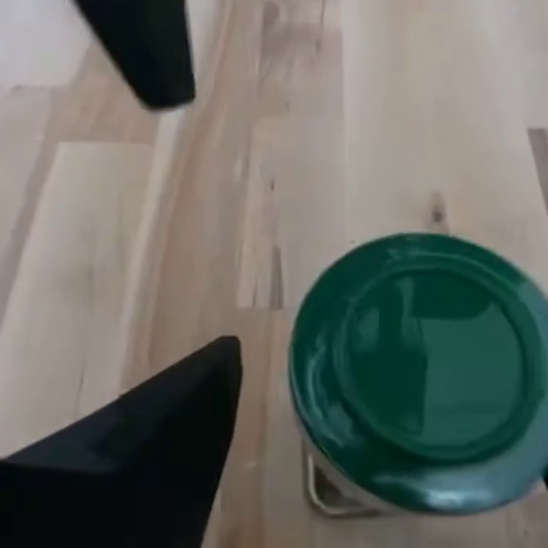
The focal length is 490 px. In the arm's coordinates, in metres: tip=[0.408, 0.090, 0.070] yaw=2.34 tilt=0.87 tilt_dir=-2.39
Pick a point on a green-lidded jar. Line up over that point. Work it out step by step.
Green-lidded jar: pixel (433, 373)
Spot straight below the gripper: (380, 362)
Error right in the picture ≈ 0.004 m
Error up in the picture ≈ -0.013 m
Picture right, in the arm's axes = (cos(yaw), sin(yaw)) = (cos(2.34), sin(2.34)) = (-0.696, 0.718)
Picture up, in the arm's axes = (-sin(yaw), cos(yaw)) = (-0.718, -0.696)
Move = error right * picture right + error up * picture up = 0.004 * (-0.696, 0.718) + (-0.013) * (-0.718, -0.696) = (0.007, 0.012) m
Goal = tip + move = (0.408, 0.090) + (0.007, 0.012) = (0.415, 0.102) m
Length of the move = sqrt(0.007^2 + 0.012^2) = 0.014 m
Lined up before the move (within 0.02 m)? 0.014 < 0.02, so yes
